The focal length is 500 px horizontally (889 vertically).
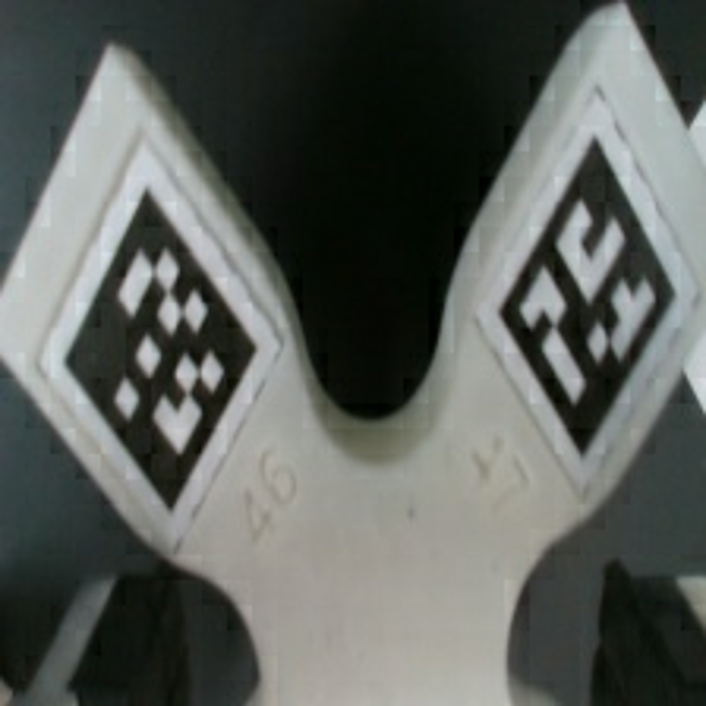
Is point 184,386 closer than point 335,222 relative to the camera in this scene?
Yes

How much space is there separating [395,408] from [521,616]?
45 millimetres

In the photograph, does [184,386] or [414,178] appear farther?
[414,178]

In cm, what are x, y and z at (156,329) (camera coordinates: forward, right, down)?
(7.4, -3.0, -0.1)

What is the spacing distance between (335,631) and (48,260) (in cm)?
5.1

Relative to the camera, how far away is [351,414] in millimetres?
117

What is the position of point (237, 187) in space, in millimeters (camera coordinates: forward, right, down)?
(109, -26, -20)

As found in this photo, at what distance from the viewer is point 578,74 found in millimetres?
72

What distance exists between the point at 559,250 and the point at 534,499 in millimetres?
21

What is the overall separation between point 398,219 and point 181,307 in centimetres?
5.4

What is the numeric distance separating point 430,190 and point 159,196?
0.199 feet

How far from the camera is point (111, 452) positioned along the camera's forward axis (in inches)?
2.99

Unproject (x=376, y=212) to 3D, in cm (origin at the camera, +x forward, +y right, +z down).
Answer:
(11.2, 0.4, -1.7)

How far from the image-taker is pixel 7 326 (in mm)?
73

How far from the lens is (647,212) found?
2.88 inches

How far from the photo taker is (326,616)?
70 millimetres

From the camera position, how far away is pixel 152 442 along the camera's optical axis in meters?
0.08

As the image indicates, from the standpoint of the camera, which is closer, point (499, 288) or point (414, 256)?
point (499, 288)

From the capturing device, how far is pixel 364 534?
0.07 meters

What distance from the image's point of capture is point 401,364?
0.12 meters
